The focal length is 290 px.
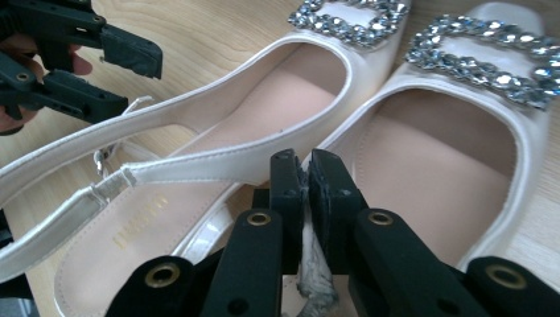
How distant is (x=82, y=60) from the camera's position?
0.220 m

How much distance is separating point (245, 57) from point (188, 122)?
94 mm

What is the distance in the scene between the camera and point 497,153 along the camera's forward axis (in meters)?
0.135

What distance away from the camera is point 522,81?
10.5cm

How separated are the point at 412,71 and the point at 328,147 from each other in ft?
0.171

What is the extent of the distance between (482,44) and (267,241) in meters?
0.122

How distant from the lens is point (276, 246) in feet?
0.203

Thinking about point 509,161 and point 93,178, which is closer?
point 509,161

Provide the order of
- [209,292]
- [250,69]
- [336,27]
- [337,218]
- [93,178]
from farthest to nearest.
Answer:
1. [93,178]
2. [250,69]
3. [336,27]
4. [337,218]
5. [209,292]

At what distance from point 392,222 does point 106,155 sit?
255 millimetres

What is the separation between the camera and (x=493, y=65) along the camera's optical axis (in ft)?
0.362

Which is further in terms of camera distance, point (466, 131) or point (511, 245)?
point (466, 131)

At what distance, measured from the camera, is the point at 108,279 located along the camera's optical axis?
103mm

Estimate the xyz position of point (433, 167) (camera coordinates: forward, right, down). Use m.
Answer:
(0.145, 0.078, 0.005)

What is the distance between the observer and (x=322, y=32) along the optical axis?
0.144m

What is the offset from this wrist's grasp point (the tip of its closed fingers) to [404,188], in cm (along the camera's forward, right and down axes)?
(3.5, 5.6, 0.9)

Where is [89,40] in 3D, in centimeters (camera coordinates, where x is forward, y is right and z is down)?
(18.8, -12.6, -7.8)

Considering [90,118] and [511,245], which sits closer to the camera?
[511,245]

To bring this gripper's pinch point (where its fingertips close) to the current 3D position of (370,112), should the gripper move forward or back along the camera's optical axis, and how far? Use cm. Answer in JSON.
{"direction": "forward", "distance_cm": 2.7}

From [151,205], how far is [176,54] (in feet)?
0.576

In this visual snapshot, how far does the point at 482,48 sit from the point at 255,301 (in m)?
0.131

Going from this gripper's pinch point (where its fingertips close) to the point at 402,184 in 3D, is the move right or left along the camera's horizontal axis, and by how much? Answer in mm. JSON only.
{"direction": "right", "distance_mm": 55}

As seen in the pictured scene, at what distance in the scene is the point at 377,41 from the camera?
0.450 ft

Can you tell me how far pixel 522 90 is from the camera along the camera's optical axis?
10.3 centimetres

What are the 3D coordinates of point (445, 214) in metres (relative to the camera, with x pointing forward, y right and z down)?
(0.136, 0.079, 0.027)

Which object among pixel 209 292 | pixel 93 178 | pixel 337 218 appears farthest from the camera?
pixel 93 178

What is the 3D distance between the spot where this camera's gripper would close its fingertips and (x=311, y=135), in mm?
16
